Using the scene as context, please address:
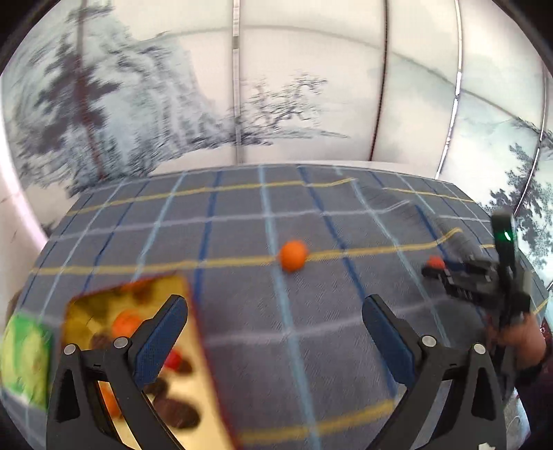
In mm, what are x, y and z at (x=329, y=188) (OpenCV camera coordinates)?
(121, -105, 457)

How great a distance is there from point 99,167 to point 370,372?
2.806ft

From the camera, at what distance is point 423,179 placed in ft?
1.83

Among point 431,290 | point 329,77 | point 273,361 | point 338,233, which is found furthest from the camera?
point 329,77

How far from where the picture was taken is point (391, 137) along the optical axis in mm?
680

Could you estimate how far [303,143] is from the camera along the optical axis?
0.66 m

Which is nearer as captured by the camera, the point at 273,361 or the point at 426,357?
the point at 426,357

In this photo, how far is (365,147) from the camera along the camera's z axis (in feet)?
2.30

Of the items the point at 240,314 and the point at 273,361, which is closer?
the point at 273,361

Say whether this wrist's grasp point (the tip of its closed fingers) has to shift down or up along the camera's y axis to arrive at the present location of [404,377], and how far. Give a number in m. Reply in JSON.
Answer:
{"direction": "down", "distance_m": 0.018}

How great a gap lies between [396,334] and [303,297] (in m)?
0.18

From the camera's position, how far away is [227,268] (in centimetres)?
28.1

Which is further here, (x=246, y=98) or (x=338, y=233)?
(x=246, y=98)

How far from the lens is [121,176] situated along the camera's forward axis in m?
0.56

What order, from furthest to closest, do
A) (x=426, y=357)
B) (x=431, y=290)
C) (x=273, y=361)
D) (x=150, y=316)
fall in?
1. (x=431, y=290)
2. (x=150, y=316)
3. (x=273, y=361)
4. (x=426, y=357)

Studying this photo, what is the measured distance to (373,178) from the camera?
517mm

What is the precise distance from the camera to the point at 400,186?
1.631 feet

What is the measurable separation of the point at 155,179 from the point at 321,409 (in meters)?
0.60

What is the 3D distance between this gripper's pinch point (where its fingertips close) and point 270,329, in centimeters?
11.1

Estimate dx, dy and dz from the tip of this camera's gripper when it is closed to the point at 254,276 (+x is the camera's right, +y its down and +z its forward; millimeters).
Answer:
(-26, 19, 144)

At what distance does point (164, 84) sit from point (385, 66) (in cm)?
71.7

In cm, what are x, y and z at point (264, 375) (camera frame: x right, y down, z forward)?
(-1.1, 13.8, 17.8)

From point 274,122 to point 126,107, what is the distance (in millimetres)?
475

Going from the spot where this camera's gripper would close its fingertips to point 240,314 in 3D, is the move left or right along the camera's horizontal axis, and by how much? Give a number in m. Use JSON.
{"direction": "left", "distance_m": 0.040}

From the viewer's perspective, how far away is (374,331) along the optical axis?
3.43 inches

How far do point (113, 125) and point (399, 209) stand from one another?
2.644 ft

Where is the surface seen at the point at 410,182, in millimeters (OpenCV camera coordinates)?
(402, -156, 525)
